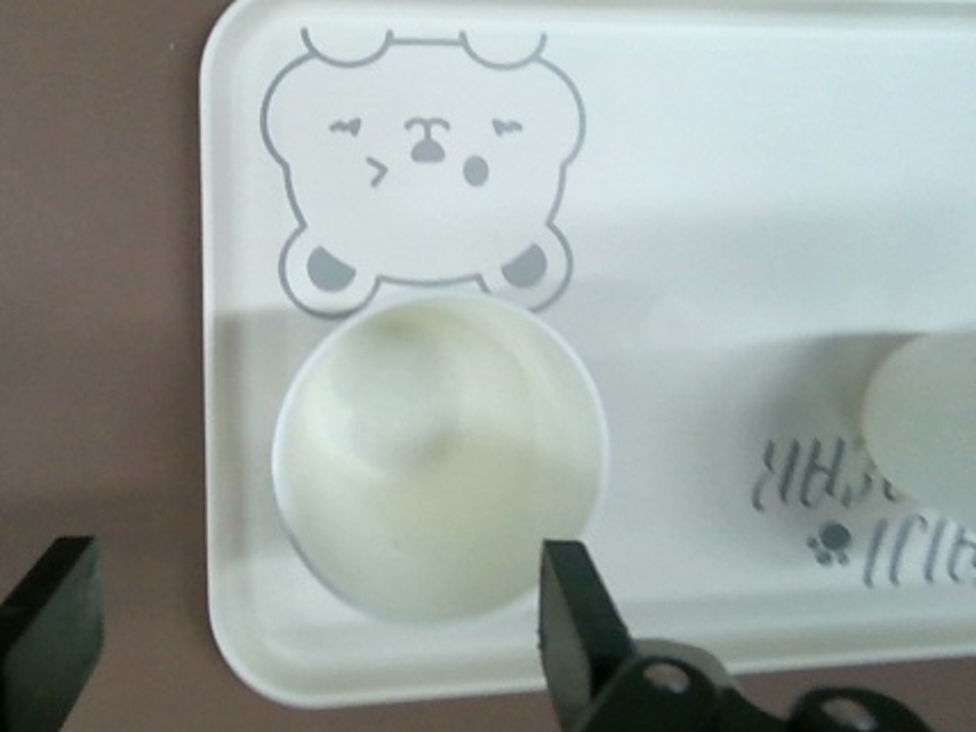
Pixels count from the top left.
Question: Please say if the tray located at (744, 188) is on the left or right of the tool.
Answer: right

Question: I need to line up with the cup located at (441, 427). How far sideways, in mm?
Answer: right by 31 mm

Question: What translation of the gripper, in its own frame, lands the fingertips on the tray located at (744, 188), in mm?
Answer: right by 132 mm, up by 76 mm, forward by 134 mm

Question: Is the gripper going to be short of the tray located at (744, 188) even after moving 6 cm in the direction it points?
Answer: yes

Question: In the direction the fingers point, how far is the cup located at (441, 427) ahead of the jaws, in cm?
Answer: around 11.2 cm

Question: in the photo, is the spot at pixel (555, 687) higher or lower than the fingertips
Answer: lower

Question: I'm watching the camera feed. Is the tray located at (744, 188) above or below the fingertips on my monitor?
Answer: above

